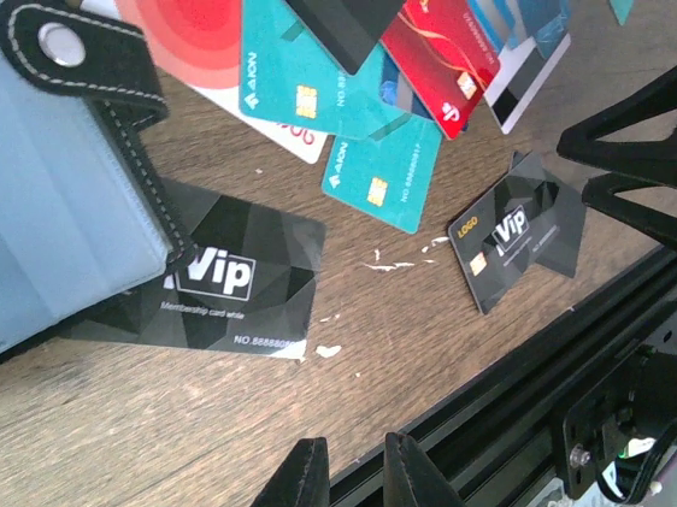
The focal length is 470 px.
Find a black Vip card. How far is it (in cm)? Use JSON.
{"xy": [243, 298], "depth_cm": 17.0}
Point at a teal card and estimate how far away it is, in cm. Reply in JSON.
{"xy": [380, 175], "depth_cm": 20.1}
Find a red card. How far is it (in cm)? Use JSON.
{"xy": [436, 42], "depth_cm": 20.8}
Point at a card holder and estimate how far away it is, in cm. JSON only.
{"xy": [75, 223], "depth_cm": 12.3}
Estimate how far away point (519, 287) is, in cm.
27.0
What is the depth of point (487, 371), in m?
0.260
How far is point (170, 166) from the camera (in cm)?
15.1
